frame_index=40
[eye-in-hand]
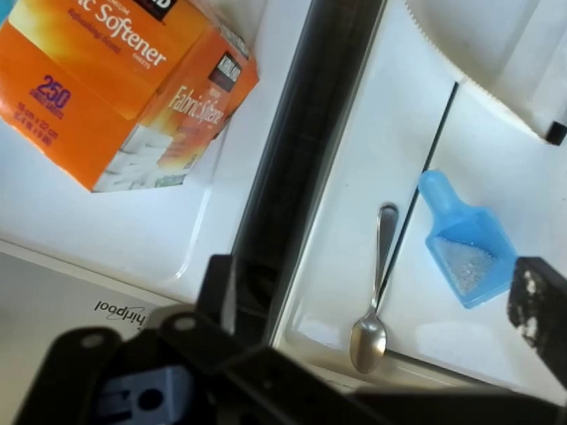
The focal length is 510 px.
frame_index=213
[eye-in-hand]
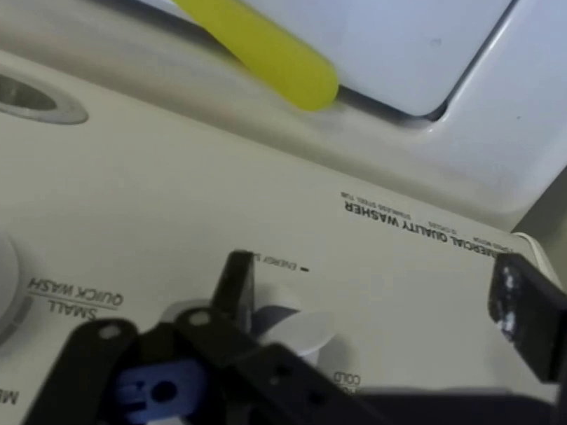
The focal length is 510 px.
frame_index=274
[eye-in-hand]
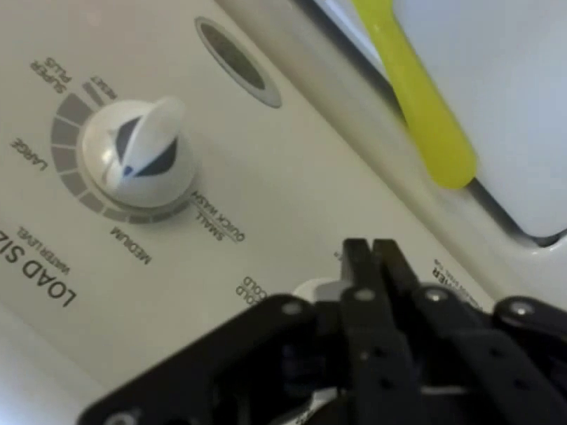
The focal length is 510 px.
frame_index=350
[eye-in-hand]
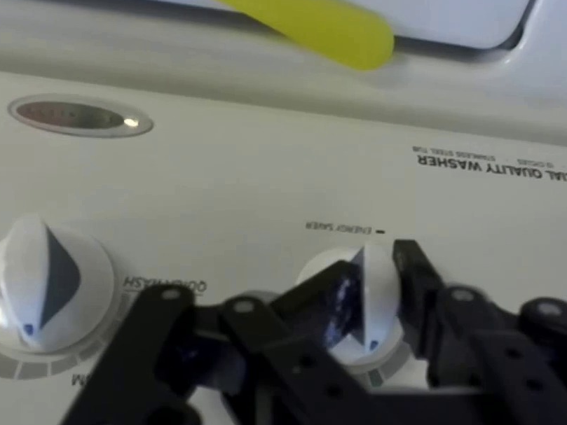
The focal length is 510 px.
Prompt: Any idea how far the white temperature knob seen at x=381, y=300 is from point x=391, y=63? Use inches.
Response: Approx. 4.6 in.

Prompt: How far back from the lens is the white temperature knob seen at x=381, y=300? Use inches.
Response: Approx. 6.2 in.

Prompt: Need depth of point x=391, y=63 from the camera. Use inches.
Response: Approx. 9.0 in.

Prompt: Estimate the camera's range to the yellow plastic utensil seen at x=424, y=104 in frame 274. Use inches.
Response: Approx. 9.7 in.

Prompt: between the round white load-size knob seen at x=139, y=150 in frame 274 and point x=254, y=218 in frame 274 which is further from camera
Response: Point x=254, y=218 in frame 274.

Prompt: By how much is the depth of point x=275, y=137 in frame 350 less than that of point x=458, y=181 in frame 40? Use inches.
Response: 11.3 in.

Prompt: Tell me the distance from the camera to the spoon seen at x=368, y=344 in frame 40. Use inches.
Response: Approx. 19.7 in.

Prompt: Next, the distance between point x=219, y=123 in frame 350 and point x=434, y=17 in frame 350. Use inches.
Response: Approx. 4.0 in.

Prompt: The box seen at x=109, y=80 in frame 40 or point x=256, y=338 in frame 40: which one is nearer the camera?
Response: The box seen at x=109, y=80 in frame 40.

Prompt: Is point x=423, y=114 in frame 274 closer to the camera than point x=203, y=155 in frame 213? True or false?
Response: False.

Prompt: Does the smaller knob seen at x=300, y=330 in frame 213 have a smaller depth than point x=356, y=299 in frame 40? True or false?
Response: True.

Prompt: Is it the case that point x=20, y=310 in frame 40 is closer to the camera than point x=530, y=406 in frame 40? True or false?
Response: False.

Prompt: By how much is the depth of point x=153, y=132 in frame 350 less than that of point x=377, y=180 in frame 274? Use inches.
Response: 2.2 in.

